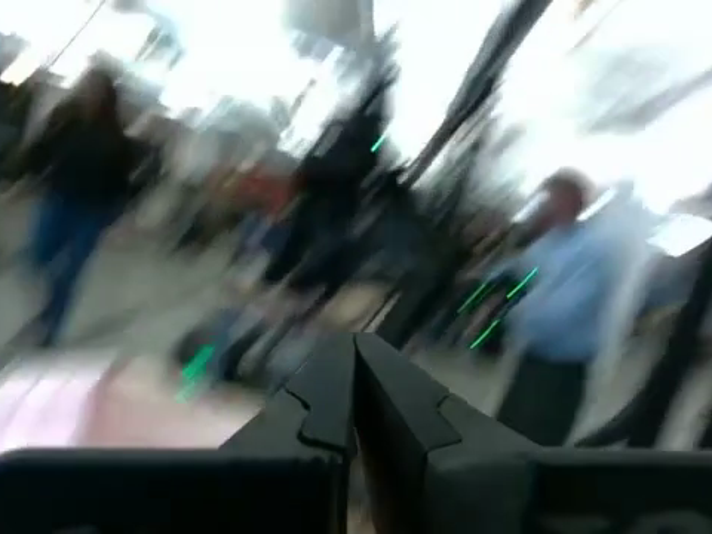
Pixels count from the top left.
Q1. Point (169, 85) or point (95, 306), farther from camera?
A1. point (169, 85)

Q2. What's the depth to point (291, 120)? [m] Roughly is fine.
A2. 3.3

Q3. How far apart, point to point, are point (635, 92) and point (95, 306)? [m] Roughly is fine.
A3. 3.3

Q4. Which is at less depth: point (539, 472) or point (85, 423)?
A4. point (539, 472)

